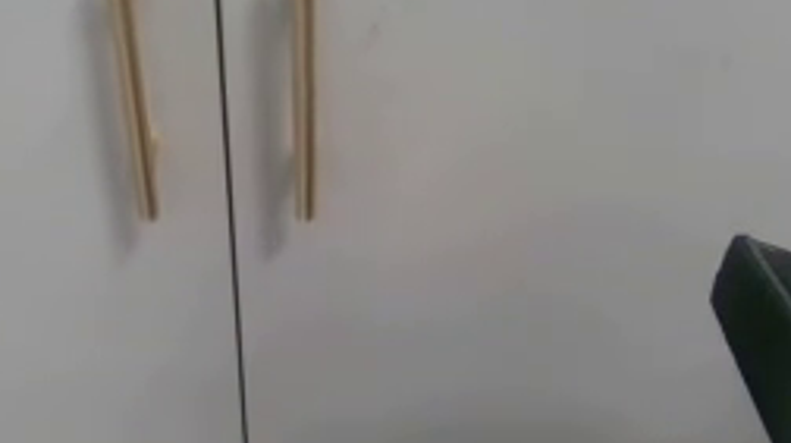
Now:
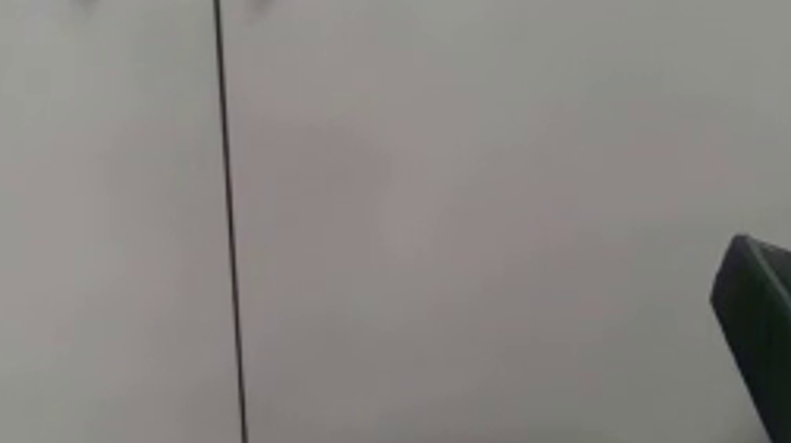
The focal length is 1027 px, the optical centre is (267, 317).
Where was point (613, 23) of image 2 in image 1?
[566, 266]
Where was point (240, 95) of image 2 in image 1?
[252, 316]
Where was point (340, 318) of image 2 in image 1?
out of view
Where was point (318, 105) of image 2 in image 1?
[318, 323]
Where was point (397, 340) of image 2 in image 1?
out of view
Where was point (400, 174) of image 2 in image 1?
[388, 372]
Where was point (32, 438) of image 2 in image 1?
out of view
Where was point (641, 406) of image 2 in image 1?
out of view
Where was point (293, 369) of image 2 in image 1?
out of view
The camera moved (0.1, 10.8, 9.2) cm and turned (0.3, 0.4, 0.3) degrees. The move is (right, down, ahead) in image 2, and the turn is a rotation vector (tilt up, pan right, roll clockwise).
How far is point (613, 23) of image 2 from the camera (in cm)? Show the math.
Match in image 1: (566, 266)
Lens distortion: small
With the camera's turn undone = (566, 266) rotated by (-0.3, -0.4, -0.3) degrees = (558, 270)
Disparity in y = 270 - 23 = 247 px
Pixels from centre = 270 - 317 = -47 px
Depth = (focal length * move down - pixels from centre * move ahead) / disparity = (1027 * 10.8 - (-47) * 9.2) / 247 = (11091.6 - (-432.4)) / 247 = 11524 / 247 = 46.7 cm
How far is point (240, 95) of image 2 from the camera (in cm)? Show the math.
Match in image 1: (252, 316)
Lens distortion: small
With the camera's turn undone = (252, 316) rotated by (-0.3, -0.4, -0.3) degrees = (245, 321)
Disparity in y = 321 - 95 = 226 px
Pixels from centre = 321 - 317 = 4 px
Depth = (focal length * move down - pixels from centre * move ahead) / disparity = (1027 * 10.8 - 4 * 9.2) / 226 = (11091.6 - 36.8) / 226 = 11054.8 / 226 = 48.9 cm
